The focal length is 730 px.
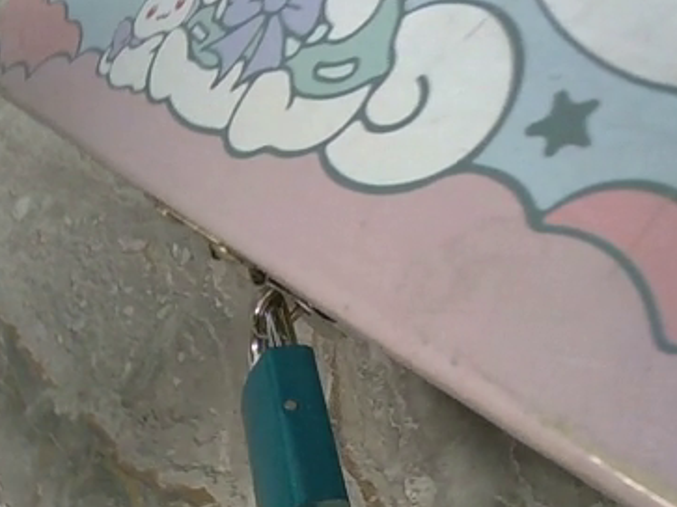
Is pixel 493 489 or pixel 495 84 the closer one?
pixel 495 84

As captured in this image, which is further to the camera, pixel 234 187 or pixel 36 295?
pixel 36 295

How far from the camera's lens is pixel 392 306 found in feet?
0.204

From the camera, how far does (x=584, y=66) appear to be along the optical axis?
2.41 inches

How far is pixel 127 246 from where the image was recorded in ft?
0.745

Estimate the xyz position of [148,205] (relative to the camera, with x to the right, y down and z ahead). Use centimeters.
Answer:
(-6.0, -1.5, 23.1)

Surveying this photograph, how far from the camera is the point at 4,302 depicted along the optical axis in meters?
0.257

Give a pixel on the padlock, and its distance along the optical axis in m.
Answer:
(295,446), 0.093 m

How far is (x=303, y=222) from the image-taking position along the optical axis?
0.238ft

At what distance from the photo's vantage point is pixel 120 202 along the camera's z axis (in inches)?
9.52

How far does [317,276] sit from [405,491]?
0.080 meters

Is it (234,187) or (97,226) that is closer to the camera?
(234,187)

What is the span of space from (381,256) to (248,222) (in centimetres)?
1.9

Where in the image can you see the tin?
(621, 101)

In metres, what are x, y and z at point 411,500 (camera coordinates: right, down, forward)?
(0.014, 0.046, 0.133)

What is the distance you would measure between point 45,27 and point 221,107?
0.212 feet

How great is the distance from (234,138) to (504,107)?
0.109 ft

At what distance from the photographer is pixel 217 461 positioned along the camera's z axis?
16.5 centimetres

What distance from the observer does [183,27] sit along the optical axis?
0.101 m
